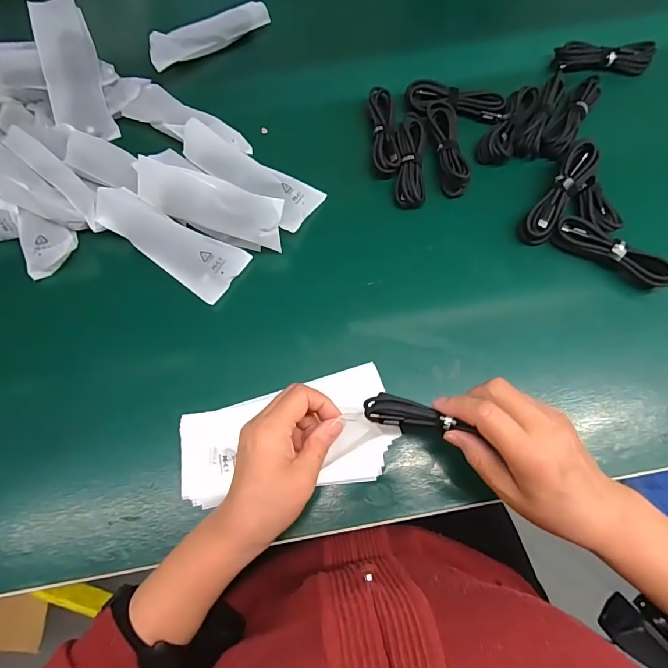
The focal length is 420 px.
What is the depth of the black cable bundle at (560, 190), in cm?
41.8
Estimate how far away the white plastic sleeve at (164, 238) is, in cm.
41.7
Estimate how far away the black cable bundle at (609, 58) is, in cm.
49.1
